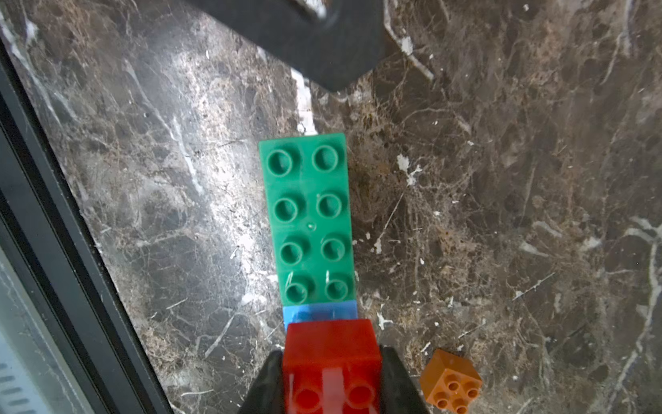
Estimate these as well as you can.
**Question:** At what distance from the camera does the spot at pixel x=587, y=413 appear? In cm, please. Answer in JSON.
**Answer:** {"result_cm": 22.9}

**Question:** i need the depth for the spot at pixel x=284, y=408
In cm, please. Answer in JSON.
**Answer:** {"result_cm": 8.5}

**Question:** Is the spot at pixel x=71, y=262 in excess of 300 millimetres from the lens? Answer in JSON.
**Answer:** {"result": false}

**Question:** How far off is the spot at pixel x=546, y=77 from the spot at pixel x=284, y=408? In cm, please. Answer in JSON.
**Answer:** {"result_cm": 21.3}

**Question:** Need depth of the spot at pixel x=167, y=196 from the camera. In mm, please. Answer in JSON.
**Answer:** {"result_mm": 180}

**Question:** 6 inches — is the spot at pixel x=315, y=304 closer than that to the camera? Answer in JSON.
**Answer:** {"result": true}

